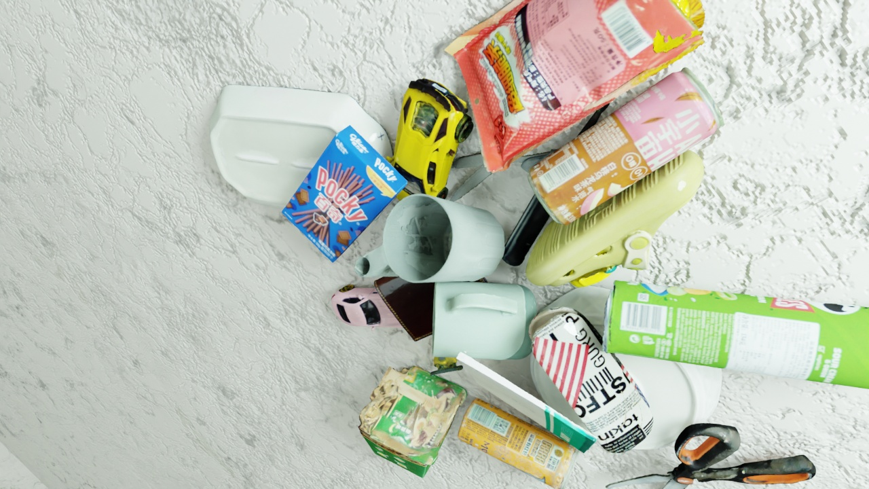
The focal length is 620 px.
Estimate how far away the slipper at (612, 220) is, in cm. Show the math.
Edge pixels: (525, 272), (701, 181)
Actual size across the view ≈ 17.7 cm
Apparent size = sqrt((701 - 525)^2 + (272 - 181)^2) = 198 px
Depth = focal length * actual size / apparent size = 620 * 17.7 / 198 = 55.4 cm
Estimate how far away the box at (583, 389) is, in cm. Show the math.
Edge pixels: (536, 316), (644, 439)
Actual size across the view ≈ 16.4 cm
Apparent size = sqrt((644 - 536)^2 + (439 - 316)^2) = 164 px
Depth = focal length * actual size / apparent size = 620 * 16.4 / 164 = 62.0 cm
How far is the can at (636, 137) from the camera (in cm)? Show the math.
Edge pixels: (540, 202), (707, 91)
Actual size across the view ≈ 16.2 cm
Apparent size = sqrt((707 - 540)^2 + (202 - 91)^2) = 201 px
Depth = focal length * actual size / apparent size = 620 * 16.2 / 201 = 50.0 cm
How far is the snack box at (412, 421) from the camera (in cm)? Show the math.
Edge pixels: (430, 372), (387, 460)
Actual size across the view ≈ 13.1 cm
Apparent size = sqrt((430 - 387)^2 + (460 - 372)^2) = 98 px
Depth = focal length * actual size / apparent size = 620 * 13.1 / 98 = 82.9 cm
